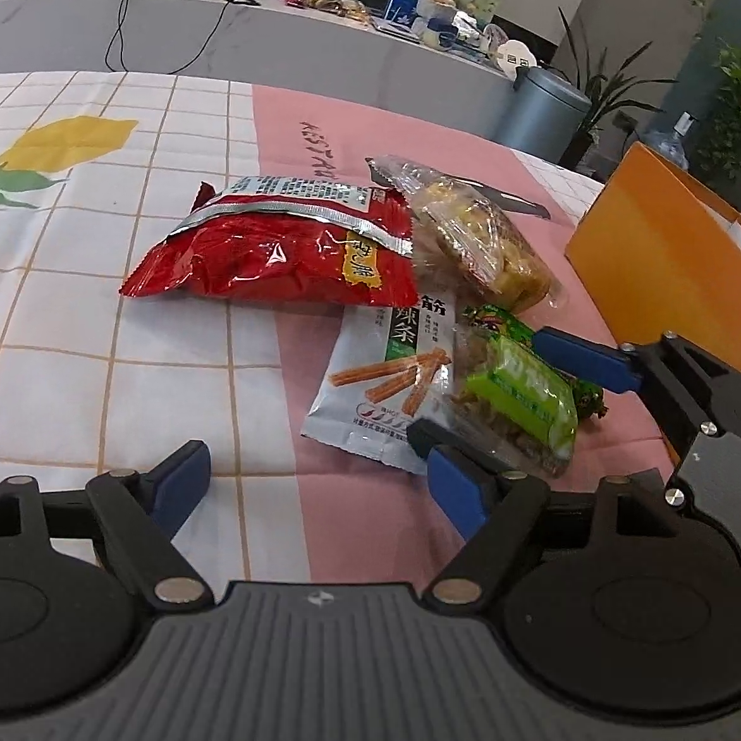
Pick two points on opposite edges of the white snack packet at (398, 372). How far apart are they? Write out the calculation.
True span ~ 5.4 cm
Opposite edges: (333, 350), (451, 390)
Apparent span = sqrt((451 - 333)**2 + (390 - 350)**2) = 125 px
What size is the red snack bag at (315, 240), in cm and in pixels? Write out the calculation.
True span ~ 11.1 cm
Opposite edges: (169, 235), (411, 244)
Apparent span = sqrt((411 - 169)**2 + (244 - 235)**2) = 242 px
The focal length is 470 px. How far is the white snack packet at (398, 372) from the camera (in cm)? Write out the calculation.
Distance = focal length * true span / apparent span = 470 * 5.4 / 125 = 20.3 cm
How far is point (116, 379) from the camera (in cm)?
17.5
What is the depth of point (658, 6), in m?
1.28
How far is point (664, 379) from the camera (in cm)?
16.1
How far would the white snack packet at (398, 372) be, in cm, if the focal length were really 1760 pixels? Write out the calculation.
Distance = focal length * true span / apparent span = 1760 * 5.4 / 125 = 76.0 cm
